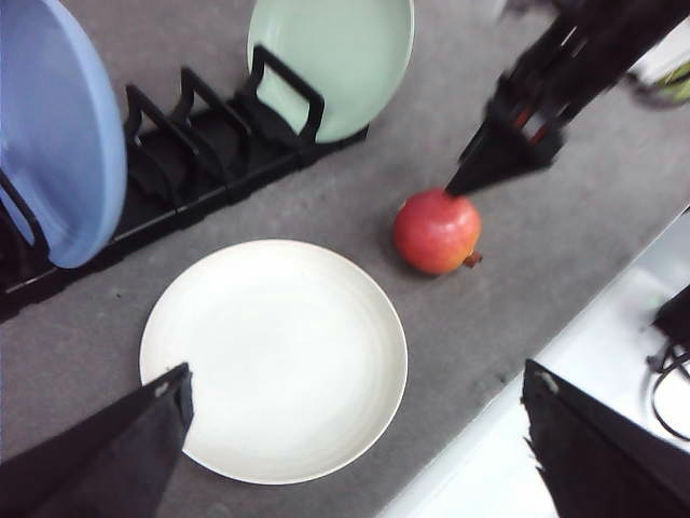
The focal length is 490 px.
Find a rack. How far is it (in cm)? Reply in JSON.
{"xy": [202, 161], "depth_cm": 42.4}
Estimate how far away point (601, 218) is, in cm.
59.2
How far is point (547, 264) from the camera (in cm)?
52.9
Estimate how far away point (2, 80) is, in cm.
39.3
